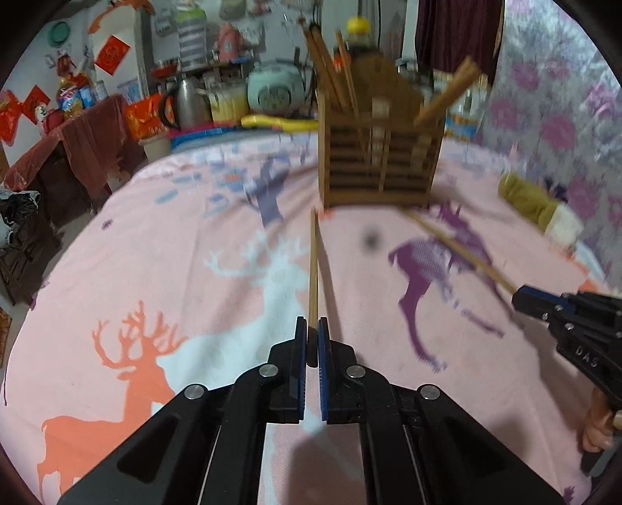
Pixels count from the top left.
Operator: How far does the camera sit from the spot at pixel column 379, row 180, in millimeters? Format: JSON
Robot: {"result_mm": 265}
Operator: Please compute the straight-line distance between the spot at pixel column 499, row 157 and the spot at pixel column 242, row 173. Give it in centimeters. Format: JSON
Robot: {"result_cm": 74.4}
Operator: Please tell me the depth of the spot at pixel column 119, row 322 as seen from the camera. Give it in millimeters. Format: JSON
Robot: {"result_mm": 155}
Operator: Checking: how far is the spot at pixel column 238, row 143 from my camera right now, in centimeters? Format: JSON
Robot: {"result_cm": 46.9}
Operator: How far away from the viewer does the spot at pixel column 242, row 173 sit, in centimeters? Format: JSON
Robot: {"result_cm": 36.3}
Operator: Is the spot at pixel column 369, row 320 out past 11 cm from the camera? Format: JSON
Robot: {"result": true}
